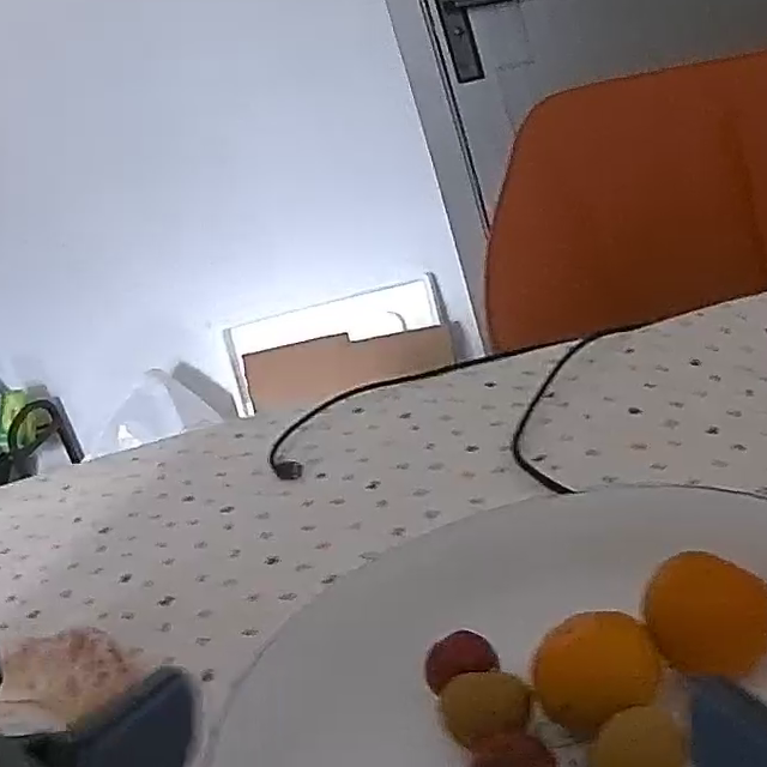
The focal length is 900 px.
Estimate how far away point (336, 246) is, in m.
1.802
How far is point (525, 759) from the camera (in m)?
0.239
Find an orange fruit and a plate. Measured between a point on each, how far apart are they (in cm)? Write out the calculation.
Orange fruit: at (707, 609), depth ~ 25.3 cm
Plate: at (327, 755), depth ~ 26.8 cm
Offset across the image ~ 12.3 cm
Depth offset = 26.8 - 25.3 = 1.5 cm
Total distance = sqrt(offset across the image**2 + depth offset**2) = sqrt(12.3**2 + 1.5**2) = 12.4 cm
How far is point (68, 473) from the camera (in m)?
0.653
